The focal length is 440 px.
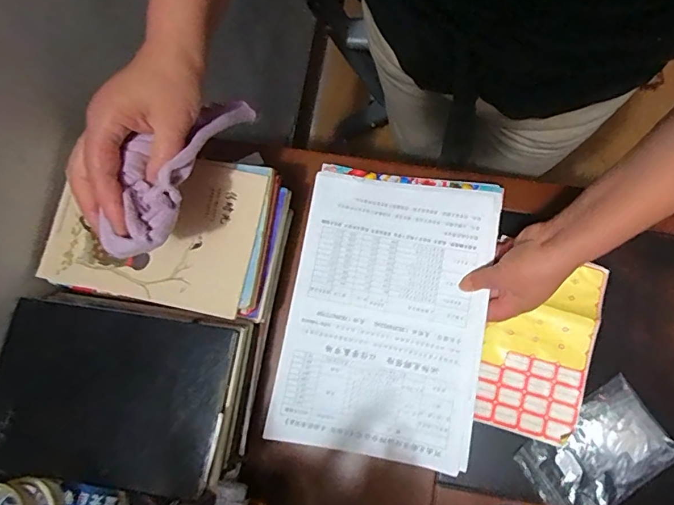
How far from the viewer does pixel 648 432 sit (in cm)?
45.5

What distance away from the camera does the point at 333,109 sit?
1316 millimetres

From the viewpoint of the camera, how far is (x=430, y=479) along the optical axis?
1.624ft

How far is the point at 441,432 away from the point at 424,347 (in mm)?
87

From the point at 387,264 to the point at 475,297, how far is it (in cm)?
10.5

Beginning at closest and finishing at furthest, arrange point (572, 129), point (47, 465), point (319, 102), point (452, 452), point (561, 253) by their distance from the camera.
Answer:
point (561, 253) < point (47, 465) < point (452, 452) < point (572, 129) < point (319, 102)

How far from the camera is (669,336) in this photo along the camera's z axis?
1.555 feet

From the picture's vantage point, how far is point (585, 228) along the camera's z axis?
0.369 m

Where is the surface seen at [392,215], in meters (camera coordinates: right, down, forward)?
(0.067, -0.044, 0.512)

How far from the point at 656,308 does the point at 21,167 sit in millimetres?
669

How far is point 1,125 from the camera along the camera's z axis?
16.48 inches

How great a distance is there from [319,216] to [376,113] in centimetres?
67.7

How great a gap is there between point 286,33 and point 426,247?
0.773 meters

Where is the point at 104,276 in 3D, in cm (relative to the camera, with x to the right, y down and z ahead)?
(-21.7, 2.1, 45.8)

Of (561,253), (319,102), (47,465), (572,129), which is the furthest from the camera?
(319,102)

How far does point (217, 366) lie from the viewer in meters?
0.431

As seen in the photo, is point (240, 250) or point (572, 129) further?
point (572, 129)

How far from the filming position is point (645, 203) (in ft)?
1.110

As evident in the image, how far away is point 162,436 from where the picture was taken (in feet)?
1.391

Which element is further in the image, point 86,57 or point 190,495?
point 86,57

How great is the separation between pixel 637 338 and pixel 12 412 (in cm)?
62.3

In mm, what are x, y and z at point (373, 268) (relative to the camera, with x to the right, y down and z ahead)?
(44, 18, 511)

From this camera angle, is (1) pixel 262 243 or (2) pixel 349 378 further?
(2) pixel 349 378
